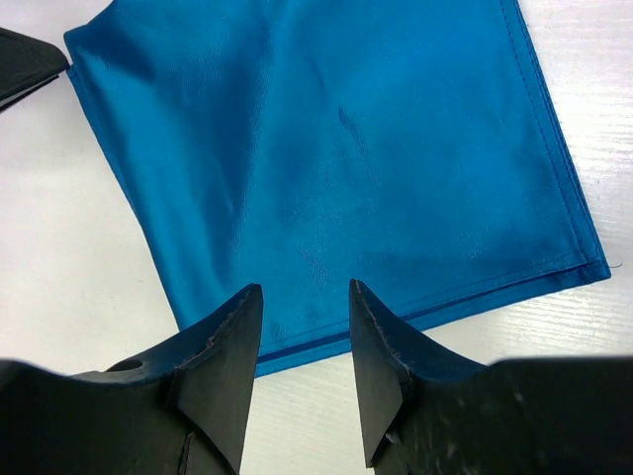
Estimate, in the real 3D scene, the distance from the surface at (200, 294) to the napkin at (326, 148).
Somewhere around 0.128 m.
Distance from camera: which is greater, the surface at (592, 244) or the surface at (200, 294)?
The farther one is the surface at (200, 294).
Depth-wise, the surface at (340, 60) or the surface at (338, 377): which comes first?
It looks like the surface at (340, 60) is nearer.
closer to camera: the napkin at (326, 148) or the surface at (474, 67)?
The surface at (474, 67) sits closer.
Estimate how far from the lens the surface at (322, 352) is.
0.243 m or so.
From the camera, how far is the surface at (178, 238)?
It's about 0.262 m away.
